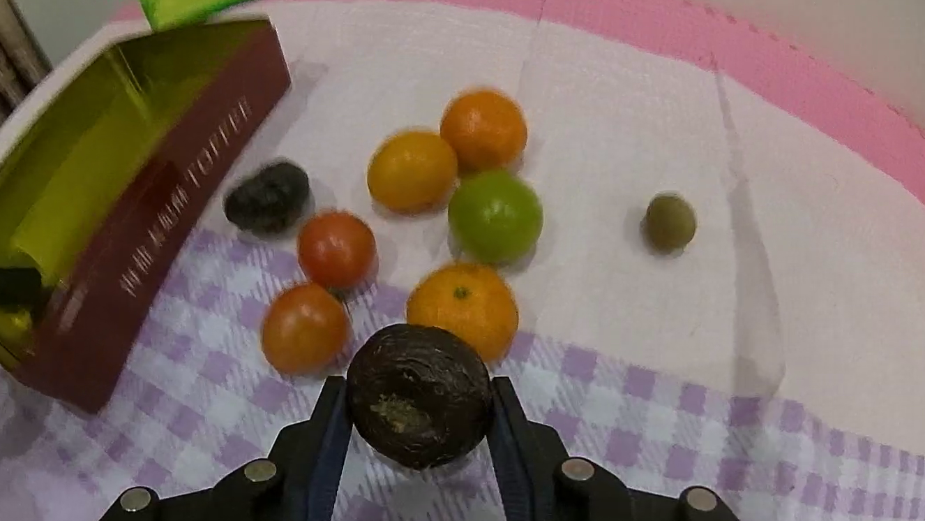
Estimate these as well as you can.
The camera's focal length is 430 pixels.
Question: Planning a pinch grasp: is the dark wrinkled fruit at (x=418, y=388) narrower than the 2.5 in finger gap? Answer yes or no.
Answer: Yes

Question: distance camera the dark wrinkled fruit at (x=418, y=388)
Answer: 10.2 cm

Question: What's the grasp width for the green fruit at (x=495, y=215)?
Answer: 3.4 cm

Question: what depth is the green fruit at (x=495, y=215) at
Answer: 15.0 cm

